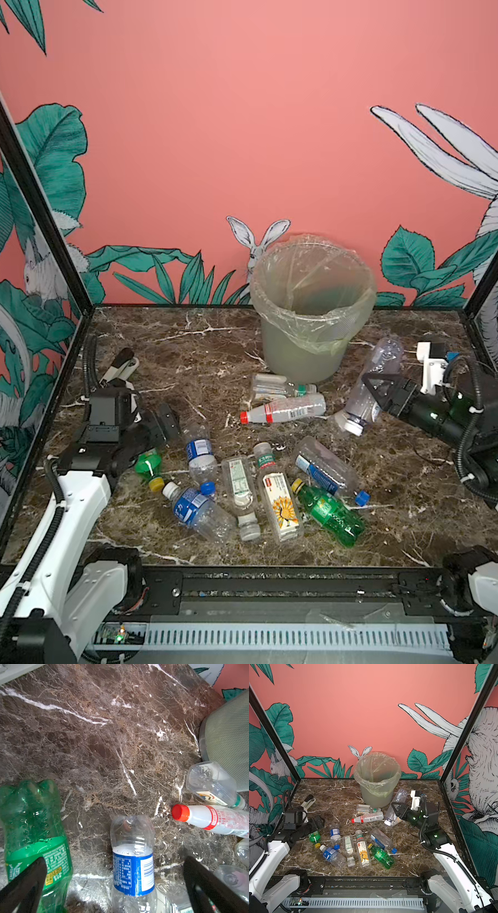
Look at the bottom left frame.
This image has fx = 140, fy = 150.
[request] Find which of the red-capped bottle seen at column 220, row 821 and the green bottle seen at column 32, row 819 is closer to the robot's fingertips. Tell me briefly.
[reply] Should be the green bottle.
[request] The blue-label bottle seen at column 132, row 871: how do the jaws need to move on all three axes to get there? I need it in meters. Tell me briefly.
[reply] Shift 0.024 metres right, 0.079 metres down and 0.048 metres forward.
